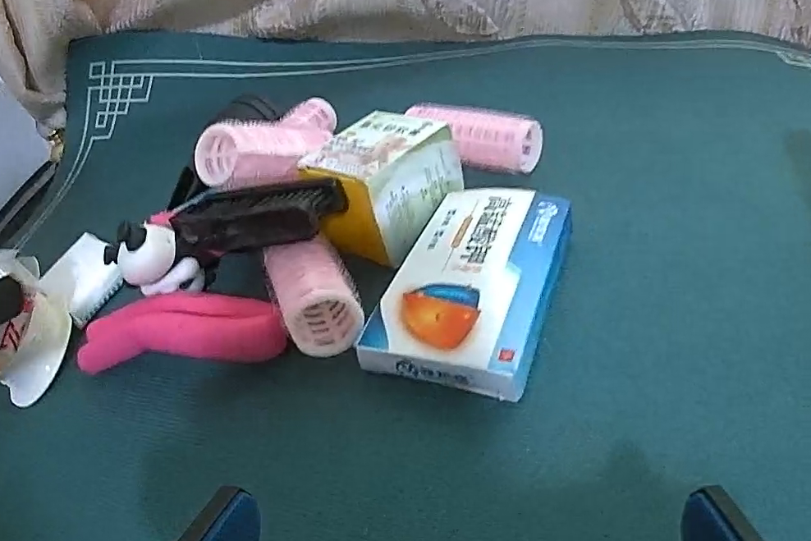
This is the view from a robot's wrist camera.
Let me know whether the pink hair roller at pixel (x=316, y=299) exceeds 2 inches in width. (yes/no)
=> no
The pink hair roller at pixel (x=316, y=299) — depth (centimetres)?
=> 16.5 centimetres
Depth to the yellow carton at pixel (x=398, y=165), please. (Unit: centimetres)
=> 18.3 centimetres
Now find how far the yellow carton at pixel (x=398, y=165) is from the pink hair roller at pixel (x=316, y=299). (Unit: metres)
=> 0.061 metres
